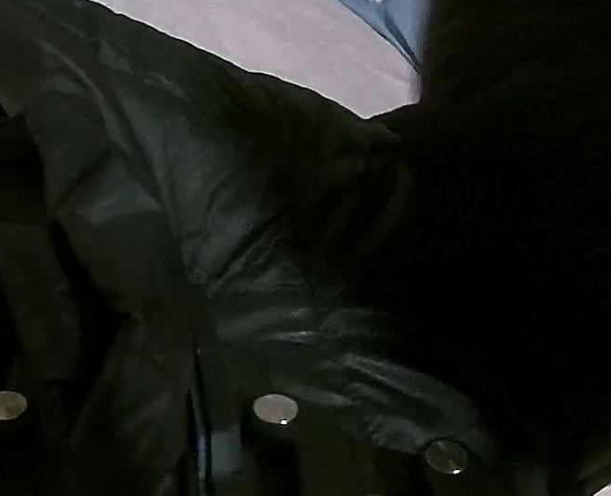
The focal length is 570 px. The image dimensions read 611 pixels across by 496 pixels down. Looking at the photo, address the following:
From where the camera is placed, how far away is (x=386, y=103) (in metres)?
0.61

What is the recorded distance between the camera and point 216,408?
0.09 m

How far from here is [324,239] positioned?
0.17 meters

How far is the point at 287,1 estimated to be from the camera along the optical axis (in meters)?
0.63

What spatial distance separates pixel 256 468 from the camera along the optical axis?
7.8 centimetres

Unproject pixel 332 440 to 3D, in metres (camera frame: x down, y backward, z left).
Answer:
(0.028, -0.081, -0.005)

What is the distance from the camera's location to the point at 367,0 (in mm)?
881

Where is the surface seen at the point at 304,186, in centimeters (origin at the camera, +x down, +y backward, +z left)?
(-1.9, -17.4, 0.0)

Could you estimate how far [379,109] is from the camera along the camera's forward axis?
575mm

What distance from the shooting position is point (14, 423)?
7.2 cm

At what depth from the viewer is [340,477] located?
0.07 metres

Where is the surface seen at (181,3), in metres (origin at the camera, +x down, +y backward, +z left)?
(-0.189, -0.403, 0.090)
